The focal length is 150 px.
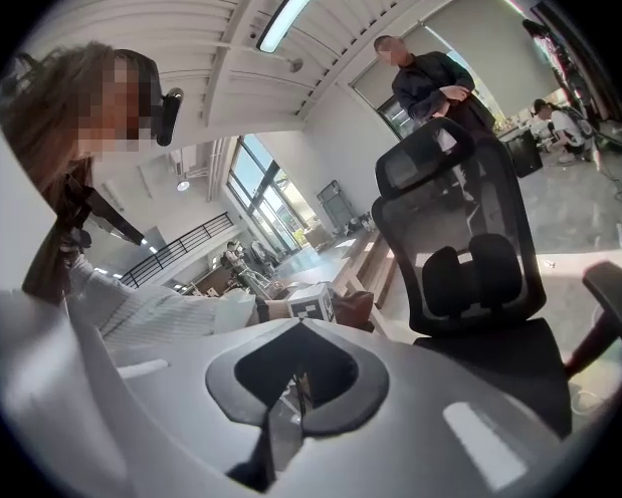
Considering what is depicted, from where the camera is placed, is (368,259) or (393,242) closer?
(393,242)

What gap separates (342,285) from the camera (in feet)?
2.197

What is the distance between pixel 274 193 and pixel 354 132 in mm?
3156

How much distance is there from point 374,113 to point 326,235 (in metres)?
2.859

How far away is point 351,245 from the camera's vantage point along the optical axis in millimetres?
2520

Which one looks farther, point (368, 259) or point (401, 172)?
point (368, 259)

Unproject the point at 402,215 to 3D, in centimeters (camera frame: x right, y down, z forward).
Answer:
(32.6, -11.7, 48.5)

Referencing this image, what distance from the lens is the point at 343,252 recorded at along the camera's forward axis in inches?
101.04

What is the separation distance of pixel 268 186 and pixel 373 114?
12.166 ft

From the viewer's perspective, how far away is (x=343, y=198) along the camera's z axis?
10.103ft

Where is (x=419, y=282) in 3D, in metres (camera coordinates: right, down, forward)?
(0.381, 0.121, 0.465)

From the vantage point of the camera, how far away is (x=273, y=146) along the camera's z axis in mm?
3285

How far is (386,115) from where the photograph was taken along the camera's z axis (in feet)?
6.508

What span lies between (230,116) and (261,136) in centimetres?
212.0

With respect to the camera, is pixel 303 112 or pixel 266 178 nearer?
pixel 303 112

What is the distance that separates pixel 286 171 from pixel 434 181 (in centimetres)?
374.1

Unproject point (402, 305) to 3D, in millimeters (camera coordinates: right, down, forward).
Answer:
(805, 503, 1185)

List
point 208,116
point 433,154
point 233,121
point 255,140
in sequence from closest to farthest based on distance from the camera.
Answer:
point 433,154 < point 208,116 < point 233,121 < point 255,140

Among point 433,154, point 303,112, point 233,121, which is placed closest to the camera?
point 433,154

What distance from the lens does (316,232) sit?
405.6 centimetres

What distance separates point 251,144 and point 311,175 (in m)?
2.671

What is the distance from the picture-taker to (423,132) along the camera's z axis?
0.354 meters

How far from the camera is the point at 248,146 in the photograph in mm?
4156
